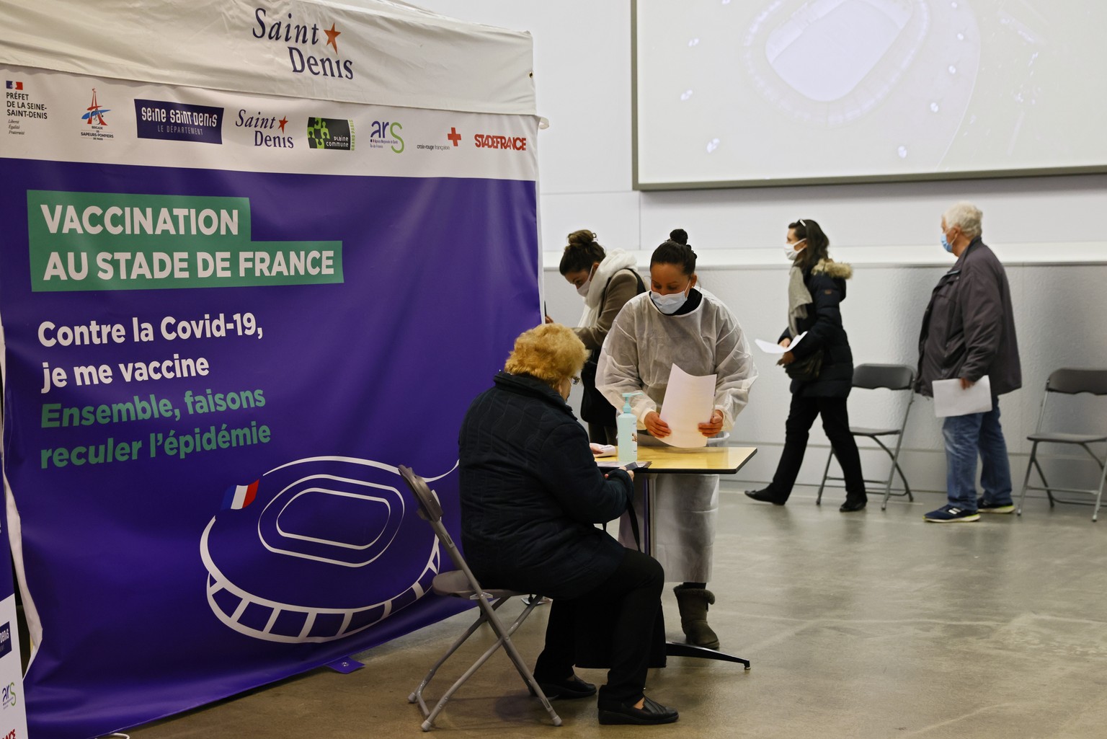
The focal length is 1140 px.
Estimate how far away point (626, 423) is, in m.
3.982
